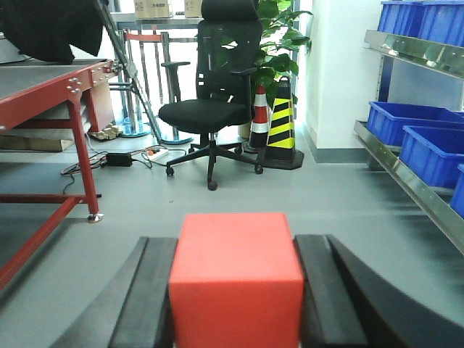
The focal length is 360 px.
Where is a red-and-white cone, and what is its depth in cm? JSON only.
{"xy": [259, 126], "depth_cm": 269.3}
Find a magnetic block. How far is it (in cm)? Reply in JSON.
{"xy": [235, 282], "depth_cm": 8.3}
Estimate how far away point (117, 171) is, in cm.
247.7
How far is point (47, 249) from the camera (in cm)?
170.7
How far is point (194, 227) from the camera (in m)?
0.10
